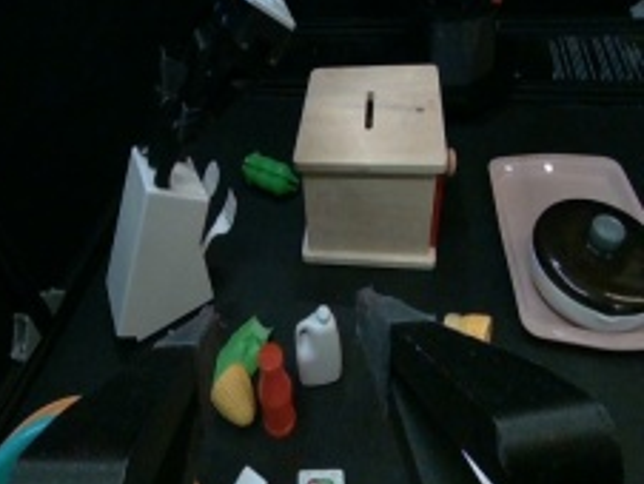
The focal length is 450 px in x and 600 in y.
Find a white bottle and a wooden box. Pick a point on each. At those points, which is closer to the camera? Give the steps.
White bottle: at (314, 337), depth ≈ 40.1 cm
Wooden box: at (371, 155), depth ≈ 45.0 cm
Compare the depths: 40.1 < 45.0
Closer: white bottle
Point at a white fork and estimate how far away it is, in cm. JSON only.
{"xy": [223, 220], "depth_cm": 47.8}
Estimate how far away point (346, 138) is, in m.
0.473
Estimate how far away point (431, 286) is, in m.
0.481
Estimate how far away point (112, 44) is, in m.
0.604
